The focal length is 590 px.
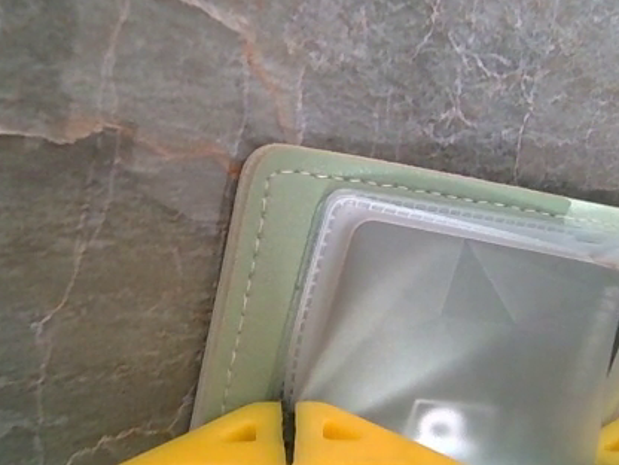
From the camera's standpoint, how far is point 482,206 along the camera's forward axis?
0.329 ft

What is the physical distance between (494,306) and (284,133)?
0.047m

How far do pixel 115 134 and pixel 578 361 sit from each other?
0.285ft

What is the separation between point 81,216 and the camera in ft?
0.232

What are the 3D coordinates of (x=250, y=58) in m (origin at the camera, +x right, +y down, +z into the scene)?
(-0.008, -0.023, 0.075)

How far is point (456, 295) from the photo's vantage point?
0.097 meters

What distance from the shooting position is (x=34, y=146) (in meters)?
0.065

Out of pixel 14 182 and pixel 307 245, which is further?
pixel 307 245

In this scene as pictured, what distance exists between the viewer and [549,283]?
0.102m

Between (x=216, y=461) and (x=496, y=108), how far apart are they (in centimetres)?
7.2

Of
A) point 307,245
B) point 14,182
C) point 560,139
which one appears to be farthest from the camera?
point 560,139

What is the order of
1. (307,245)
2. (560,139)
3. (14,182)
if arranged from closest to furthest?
(14,182) < (307,245) < (560,139)

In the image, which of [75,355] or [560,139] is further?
[560,139]

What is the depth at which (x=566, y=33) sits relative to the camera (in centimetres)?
10.4

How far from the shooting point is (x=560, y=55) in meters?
0.105

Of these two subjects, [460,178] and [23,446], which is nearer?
[23,446]

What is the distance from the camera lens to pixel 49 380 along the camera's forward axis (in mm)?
76

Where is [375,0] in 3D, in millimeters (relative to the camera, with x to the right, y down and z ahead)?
(9, -33, 82)

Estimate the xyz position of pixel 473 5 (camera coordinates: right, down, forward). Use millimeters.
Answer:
(26, -35, 91)

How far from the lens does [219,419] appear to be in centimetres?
8.4

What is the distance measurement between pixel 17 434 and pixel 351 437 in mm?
45

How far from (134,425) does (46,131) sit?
0.147 ft
